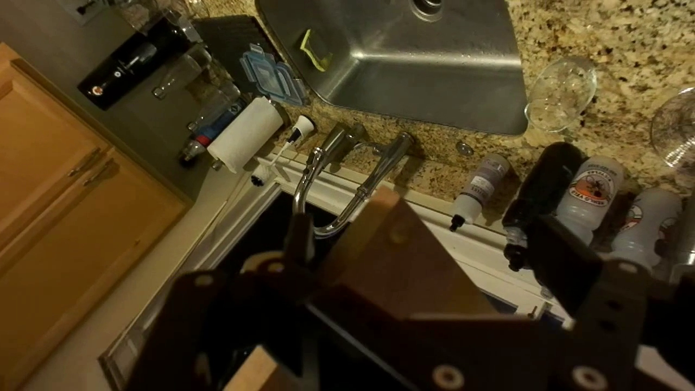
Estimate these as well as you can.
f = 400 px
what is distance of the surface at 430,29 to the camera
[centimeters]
108.7 cm
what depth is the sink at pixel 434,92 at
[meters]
1.073 m
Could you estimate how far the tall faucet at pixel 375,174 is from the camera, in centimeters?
105.7 cm
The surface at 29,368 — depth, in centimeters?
133.6 cm
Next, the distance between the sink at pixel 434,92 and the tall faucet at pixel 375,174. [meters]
0.275 m
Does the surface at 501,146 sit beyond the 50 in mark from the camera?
no
